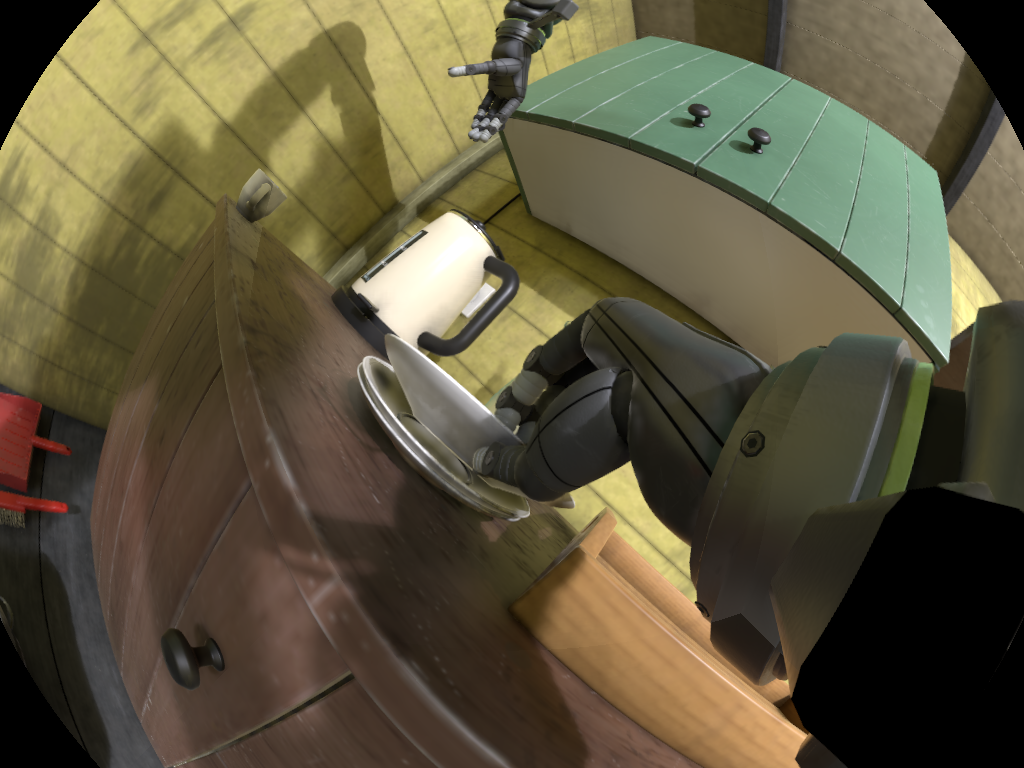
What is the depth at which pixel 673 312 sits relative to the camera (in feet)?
1.876

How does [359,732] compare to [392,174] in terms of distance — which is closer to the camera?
[359,732]

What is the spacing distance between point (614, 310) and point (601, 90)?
59.3 cm

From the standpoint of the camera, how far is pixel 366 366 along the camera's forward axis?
0.185 metres

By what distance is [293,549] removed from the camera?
3.23 inches

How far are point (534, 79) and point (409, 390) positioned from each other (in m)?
1.184

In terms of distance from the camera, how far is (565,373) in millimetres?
149

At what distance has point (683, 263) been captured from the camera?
48.3 cm

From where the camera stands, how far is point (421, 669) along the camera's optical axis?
0.214 ft

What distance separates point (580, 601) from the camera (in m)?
0.121

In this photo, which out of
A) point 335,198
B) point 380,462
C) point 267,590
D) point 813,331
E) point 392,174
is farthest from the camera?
point 392,174

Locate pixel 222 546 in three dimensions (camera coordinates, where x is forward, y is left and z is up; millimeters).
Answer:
(107, 138, -77)

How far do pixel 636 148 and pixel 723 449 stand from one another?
473 mm

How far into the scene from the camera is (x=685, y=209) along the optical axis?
0.386 metres

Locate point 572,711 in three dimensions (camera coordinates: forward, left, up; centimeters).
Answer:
(8.3, -2.3, -12.2)

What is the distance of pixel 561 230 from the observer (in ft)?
2.313

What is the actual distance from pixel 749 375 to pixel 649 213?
506 mm

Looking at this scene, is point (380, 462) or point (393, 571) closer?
point (393, 571)

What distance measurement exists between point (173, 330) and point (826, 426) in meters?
0.417

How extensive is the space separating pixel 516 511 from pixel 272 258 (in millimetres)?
353

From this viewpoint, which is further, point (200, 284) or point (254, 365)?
point (200, 284)

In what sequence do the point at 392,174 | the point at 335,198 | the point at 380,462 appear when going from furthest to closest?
the point at 392,174, the point at 335,198, the point at 380,462

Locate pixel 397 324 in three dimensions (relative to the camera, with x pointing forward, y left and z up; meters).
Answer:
(0.412, 0.146, 0.076)
